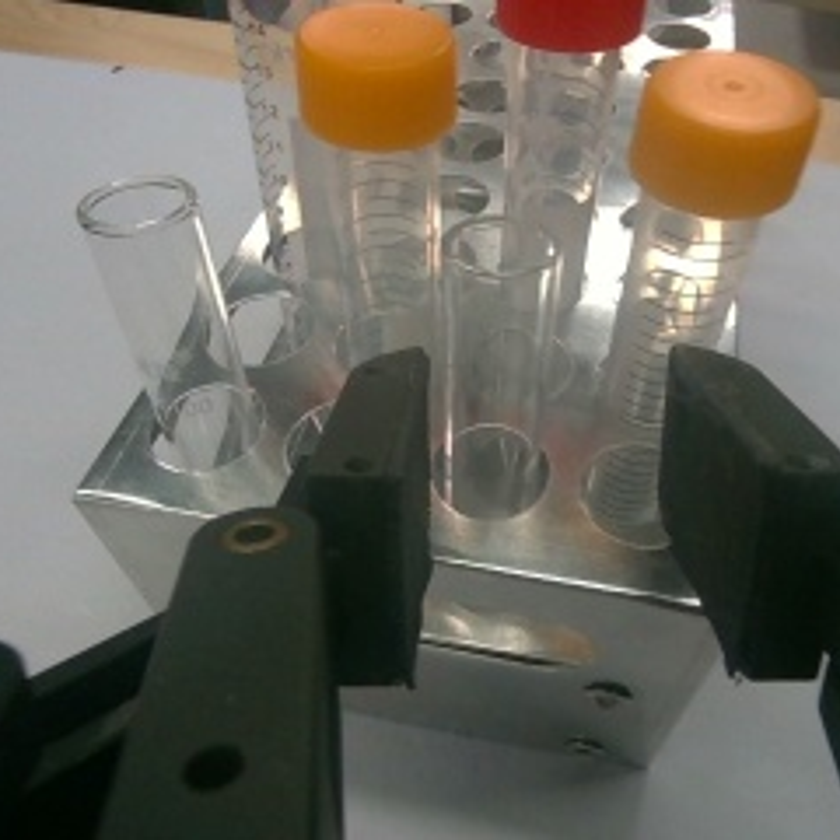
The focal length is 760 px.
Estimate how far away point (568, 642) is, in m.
0.121
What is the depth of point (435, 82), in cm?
9.6
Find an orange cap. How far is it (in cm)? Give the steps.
Pixel: (726, 110)
Endpoints: (638, 113), (807, 155)
Size in the image = √((807 − 638)² + (155 − 113)²) = 174 px
Physical size ≈ 2.0 cm
Distance = focal length × physical size / size in the image = 760 × 2.0 / 174 = 8.7 cm
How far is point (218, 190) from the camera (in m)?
0.293
